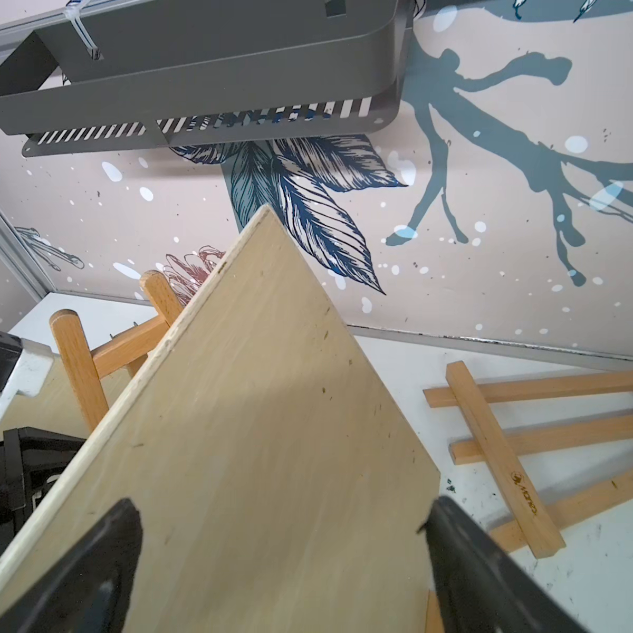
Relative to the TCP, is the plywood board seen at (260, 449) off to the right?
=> No.
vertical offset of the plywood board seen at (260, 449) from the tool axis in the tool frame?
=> Down 0.047 m.
